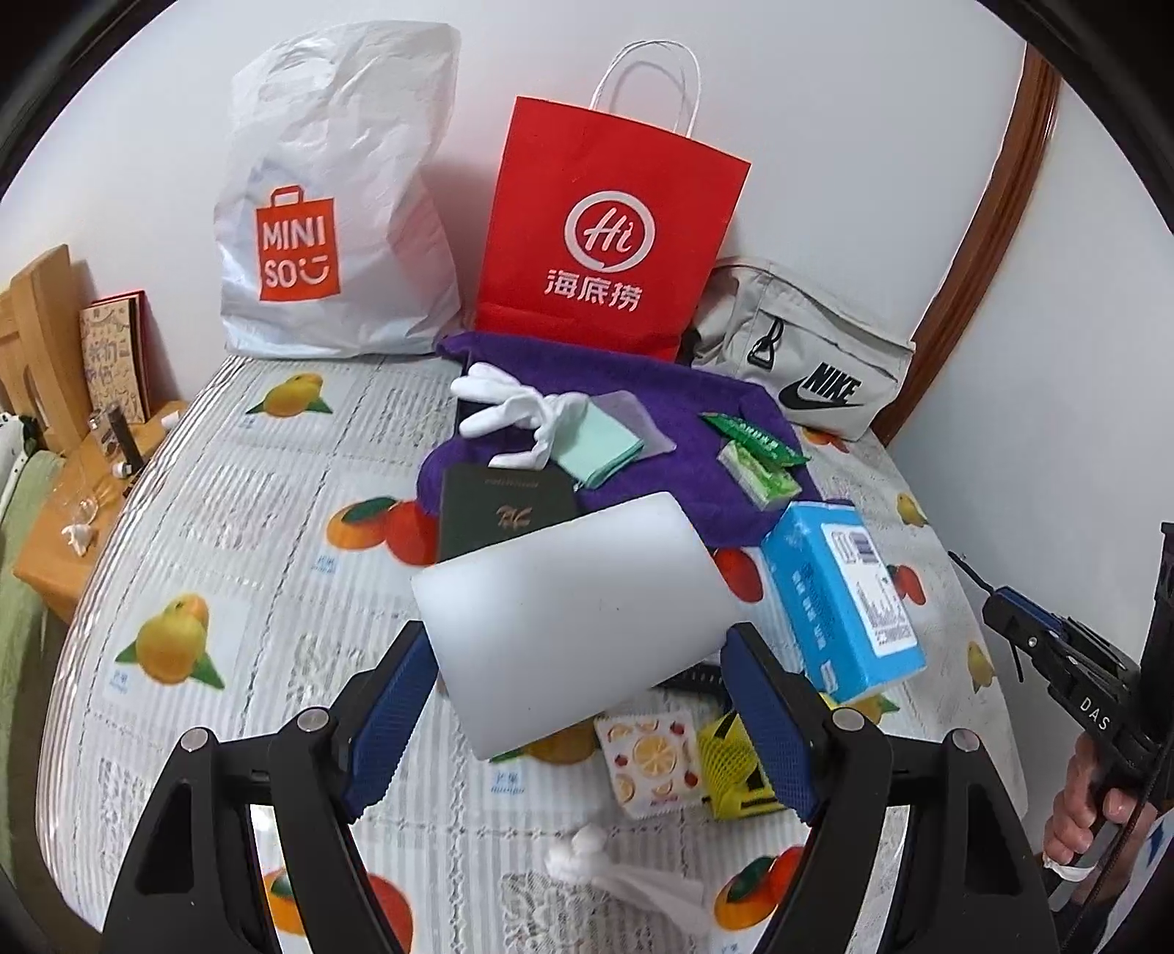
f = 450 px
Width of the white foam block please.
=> Approx. 0.049 meters
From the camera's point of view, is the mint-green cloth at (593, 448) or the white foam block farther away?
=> The mint-green cloth
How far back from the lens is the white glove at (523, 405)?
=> Approx. 0.325 meters
